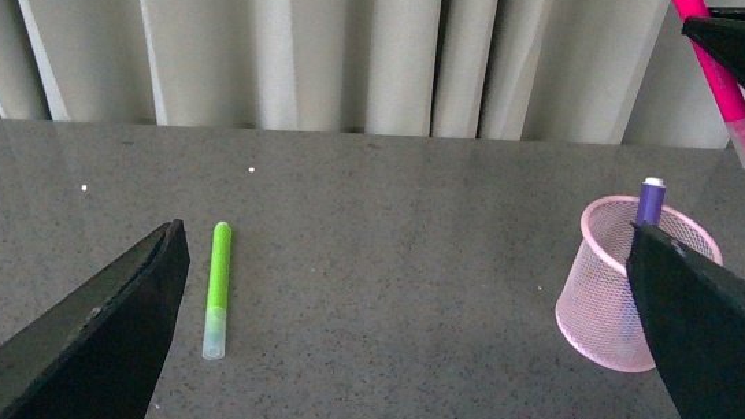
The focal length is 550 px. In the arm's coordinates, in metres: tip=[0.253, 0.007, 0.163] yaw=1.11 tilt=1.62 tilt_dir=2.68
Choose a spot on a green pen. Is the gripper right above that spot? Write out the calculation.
Green pen: pixel (218, 289)
Where the gripper would land: below the picture
Offset right in the picture ≈ -0.109 m
Offset up in the picture ≈ 0.245 m
Picture right, in the arm's axes = (cos(yaw), sin(yaw)) = (cos(1.11), sin(1.11)) = (0.445, 0.896)
Picture up, in the arm's axes = (-sin(yaw), cos(yaw)) = (-0.896, 0.445)
Move = offset right × picture right + offset up × picture up = -0.109 × (0.445, 0.896) + 0.245 × (-0.896, 0.445) = (-0.268, 0.011) m
Target = tip + move = (0.253, 0.007) + (-0.268, 0.011) = (-0.015, 0.018) m
Distance to move = √((-0.268)² + 0.011²) = 0.268 m
Lined up (within 0.02 m)? 0.268 ≥ 0.02, so no
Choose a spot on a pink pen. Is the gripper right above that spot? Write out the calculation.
Pink pen: pixel (689, 4)
Where the gripper would land: below the picture
Offset right in the picture ≈ 0.174 m
Offset up in the picture ≈ 0.211 m
Picture right, in the arm's axes = (cos(yaw), sin(yaw)) = (cos(1.11), sin(1.11)) = (0.445, 0.896)
Picture up, in the arm's axes = (-sin(yaw), cos(yaw)) = (-0.896, 0.445)
Move = offset right × picture right + offset up × picture up = 0.174 × (0.445, 0.896) + 0.211 × (-0.896, 0.445) = (-0.112, 0.250) m
Target = tip + move = (0.253, 0.007) + (-0.112, 0.250) = (0.141, 0.257) m
Distance to move = √((-0.112)² + 0.250²) = 0.274 m
Lined up (within 0.02 m)? 0.274 ≥ 0.02, so no
